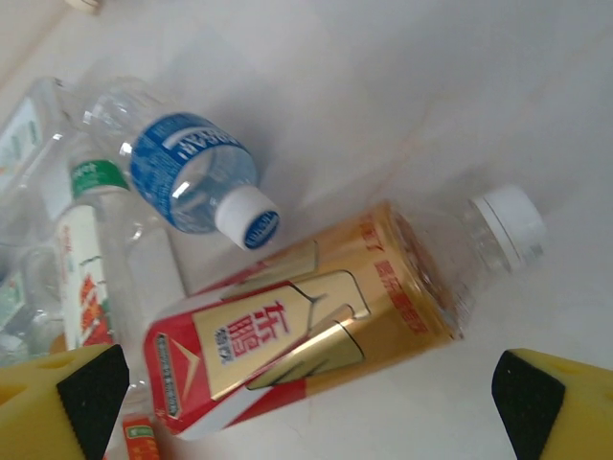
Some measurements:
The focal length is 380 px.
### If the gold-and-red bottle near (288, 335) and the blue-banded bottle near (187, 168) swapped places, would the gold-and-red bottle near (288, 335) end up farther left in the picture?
Yes.

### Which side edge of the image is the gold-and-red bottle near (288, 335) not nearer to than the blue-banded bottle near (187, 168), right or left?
Left.

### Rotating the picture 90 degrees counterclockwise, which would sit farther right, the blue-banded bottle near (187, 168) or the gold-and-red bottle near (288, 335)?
The gold-and-red bottle.

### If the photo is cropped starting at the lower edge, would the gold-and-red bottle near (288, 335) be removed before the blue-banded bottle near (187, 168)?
Yes.

